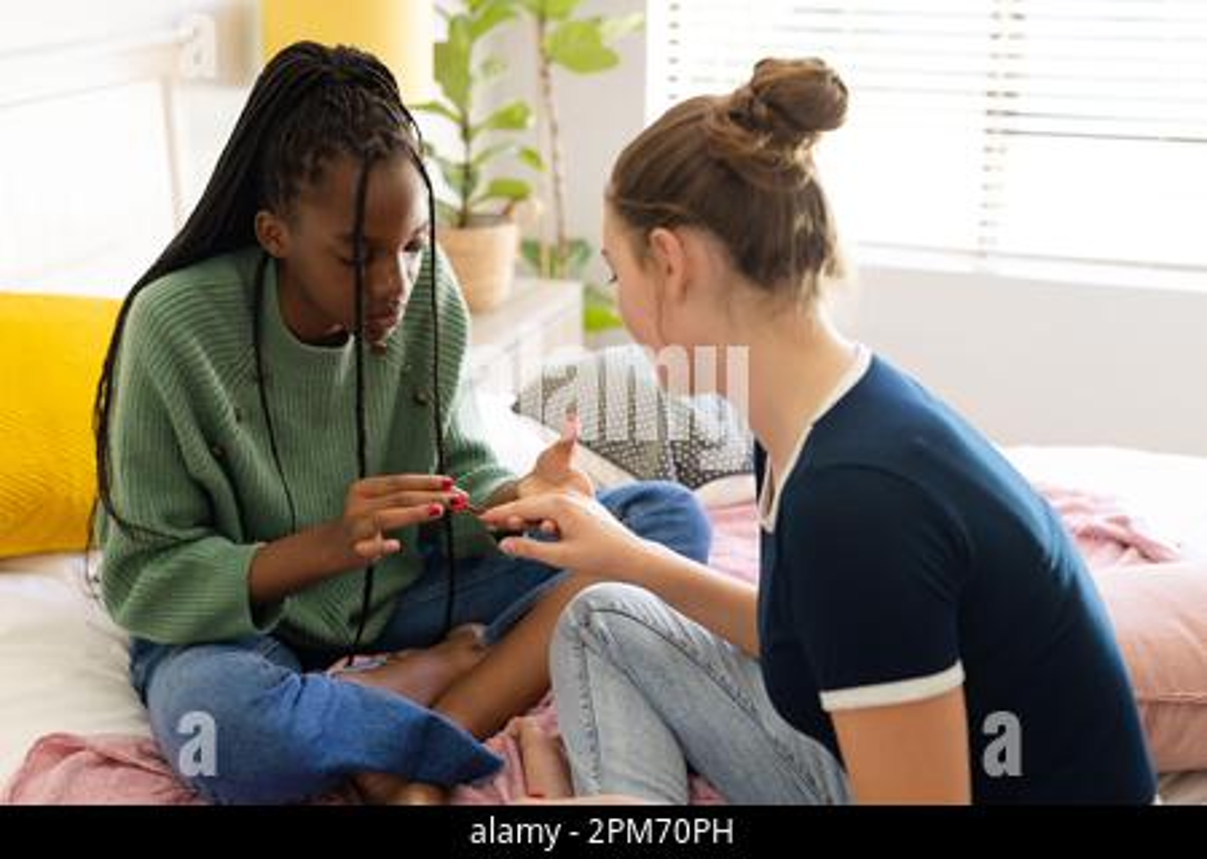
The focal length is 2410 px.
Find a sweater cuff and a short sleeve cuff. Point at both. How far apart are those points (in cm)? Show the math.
Sweater cuff: at (245, 597), depth ~ 307.8 cm
Short sleeve cuff: at (894, 691), depth ~ 253.7 cm
Offset across the image ~ 76.5 cm
Depth offset = 307.8 - 253.7 = 54.1 cm
Total distance = sqrt(offset across the image**2 + depth offset**2) = sqrt(76.5**2 + 54.1**2) = 93.7 cm
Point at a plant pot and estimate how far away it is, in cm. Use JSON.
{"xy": [484, 261], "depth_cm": 475.0}
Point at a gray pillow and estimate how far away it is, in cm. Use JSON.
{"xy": [642, 420], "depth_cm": 387.7}
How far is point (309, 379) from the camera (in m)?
3.238
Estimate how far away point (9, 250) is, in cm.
375.6
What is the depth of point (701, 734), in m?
2.953
